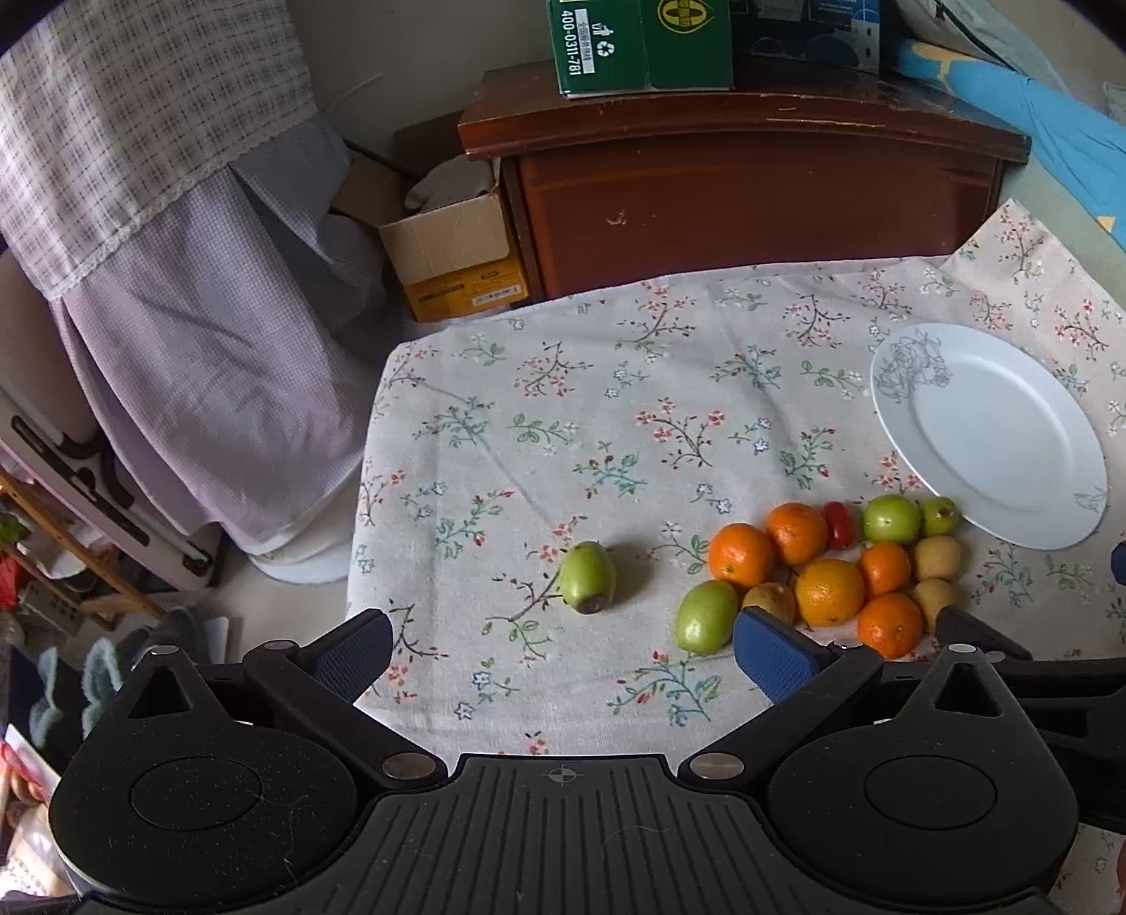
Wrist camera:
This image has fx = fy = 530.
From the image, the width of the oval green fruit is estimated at 2.8 centimetres.
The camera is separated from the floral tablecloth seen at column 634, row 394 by 34.2 centimetres.
